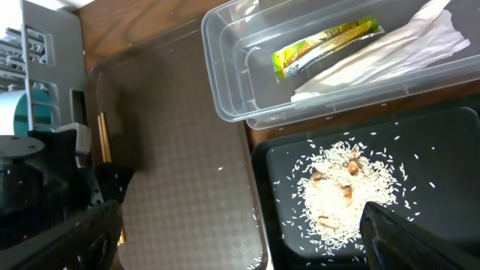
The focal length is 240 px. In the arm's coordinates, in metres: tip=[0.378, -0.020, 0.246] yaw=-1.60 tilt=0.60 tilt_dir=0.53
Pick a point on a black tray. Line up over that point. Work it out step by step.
Black tray: pixel (440, 127)
Where the gripper would land: (301, 171)
Error right in the image ≈ 0.157 m
Error up in the image ≈ 0.056 m
Image right, in the arm's axes = (cos(yaw), sin(yaw)) = (cos(-1.60), sin(-1.60)) = (-0.029, -1.000)
Image up, in the arm's axes = (-sin(yaw), cos(yaw)) = (1.000, -0.029)
Move = error right × image right + error up × image up = 0.157 × (-0.029, -1.000) + 0.056 × (1.000, -0.029) = (0.051, -0.159) m
Goal = tip + move = (0.378, -0.020) + (0.051, -0.159) = (0.429, -0.179) m
Distance to move = √(0.051² + (-0.159)²) = 0.167 m
Lined up to begin with (within 0.02 m)? 0.167 ≥ 0.02, so no
